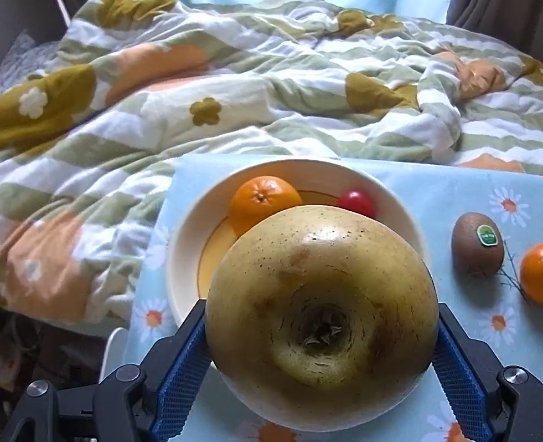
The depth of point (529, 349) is 212 millimeters.
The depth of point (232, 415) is 212 millimeters.
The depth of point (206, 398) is 220 millimeters.
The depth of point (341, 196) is 284 millimeters.
